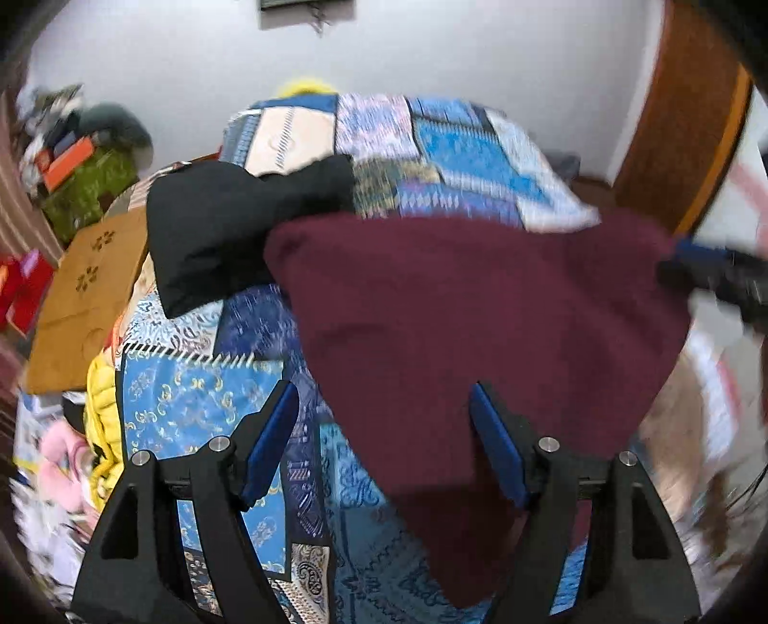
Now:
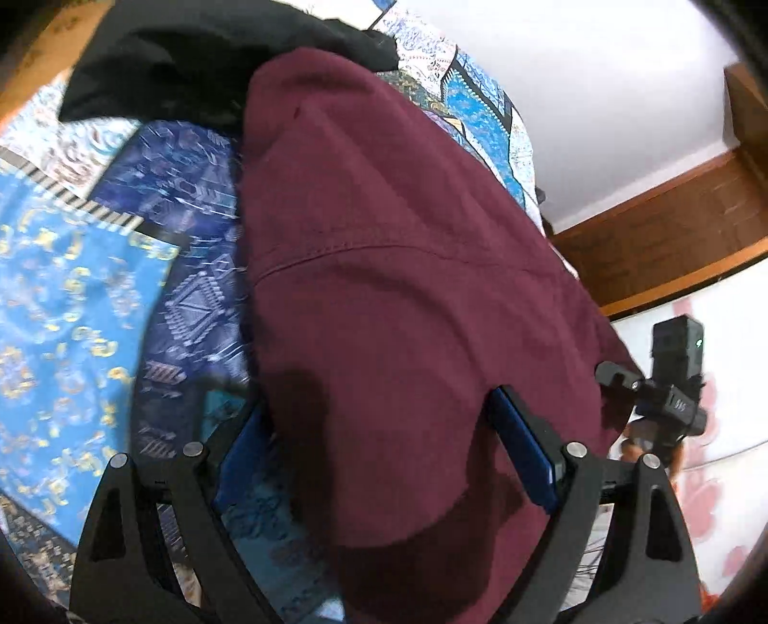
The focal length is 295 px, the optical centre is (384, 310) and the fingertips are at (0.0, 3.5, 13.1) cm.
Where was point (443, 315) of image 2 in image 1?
[421, 336]
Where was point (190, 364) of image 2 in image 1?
[309, 419]
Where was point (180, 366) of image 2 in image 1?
[304, 423]
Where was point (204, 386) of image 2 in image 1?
[317, 425]
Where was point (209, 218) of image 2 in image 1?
[293, 338]
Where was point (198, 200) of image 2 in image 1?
[282, 330]
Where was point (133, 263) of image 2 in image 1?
[259, 379]
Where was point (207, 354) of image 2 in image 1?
[314, 408]
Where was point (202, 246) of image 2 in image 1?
[295, 354]
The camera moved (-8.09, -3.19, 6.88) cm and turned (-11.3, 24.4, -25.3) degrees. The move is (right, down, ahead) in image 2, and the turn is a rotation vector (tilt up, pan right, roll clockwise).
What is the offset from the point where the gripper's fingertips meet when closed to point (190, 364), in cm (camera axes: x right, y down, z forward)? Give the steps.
Match in image 1: (309, 419)
Lens distortion: too large to triangulate
Depth ≈ 11.6 cm
Right of the camera ≈ -9.2 cm
Down from the camera ≈ 2.5 cm
Offset = (right, down, depth) - fingertips = (-9.2, 2.5, 11.6) - (0.0, 3.5, 13.1) = (-9.2, -1.0, -1.5) cm
Would the fingertips close on that exact spot? no
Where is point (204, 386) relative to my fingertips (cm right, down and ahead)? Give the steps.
Match in image 1: (317, 425)
Lens distortion: large, but it mostly cancels out here
Corrected for the turn = (317, 425) rotated by (11.3, -24.4, 25.3) degrees = (129, 305)
Shift in y = 305 - 386 = -81 px
Pixels from centre = 305 - 310 = -5 px
Depth = (focal length · move down - pixels from centre · move ahead) / shift = (295 · (-3.19) - (-5) · 6.88) / (-81) = (-941.05 - (-34.4)) / (-81) = -906.65 / (-81) = 11.2 cm
Right of the camera ≈ -8.1 cm
Down from the camera ≈ 3.4 cm
Offset = (right, down, depth) - fingertips = (-8.1, 3.4, 11.2) - (0.0, 3.5, 13.1) = (-8.1, -0.1, -1.9) cm
Would the fingertips close on that exact spot? no
